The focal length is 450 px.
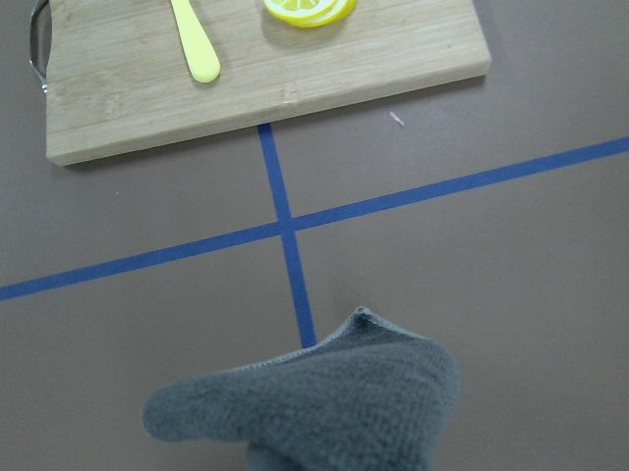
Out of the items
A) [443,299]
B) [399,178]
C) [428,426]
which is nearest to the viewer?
[428,426]

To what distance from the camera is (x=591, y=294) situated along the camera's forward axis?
283 millimetres

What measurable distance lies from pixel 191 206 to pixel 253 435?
233 millimetres

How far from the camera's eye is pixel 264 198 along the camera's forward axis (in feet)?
1.062

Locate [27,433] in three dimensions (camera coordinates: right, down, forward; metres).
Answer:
(-0.190, 0.132, 0.298)

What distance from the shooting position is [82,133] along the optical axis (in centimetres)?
33.7

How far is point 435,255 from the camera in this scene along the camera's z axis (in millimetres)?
300

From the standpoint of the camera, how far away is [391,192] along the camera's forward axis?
315 millimetres

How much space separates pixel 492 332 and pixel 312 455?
0.209 metres

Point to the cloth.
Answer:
(324, 402)

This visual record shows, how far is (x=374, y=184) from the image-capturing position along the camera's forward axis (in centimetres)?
31.8

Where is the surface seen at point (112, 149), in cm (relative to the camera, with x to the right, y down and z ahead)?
(-15.1, -6.3, 33.7)

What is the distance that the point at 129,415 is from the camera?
294mm

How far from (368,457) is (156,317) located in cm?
23.5

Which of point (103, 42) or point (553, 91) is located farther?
point (103, 42)

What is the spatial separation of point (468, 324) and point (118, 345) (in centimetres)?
23.1

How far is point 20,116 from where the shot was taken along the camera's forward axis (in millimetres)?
365

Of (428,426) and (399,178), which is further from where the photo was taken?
(399,178)
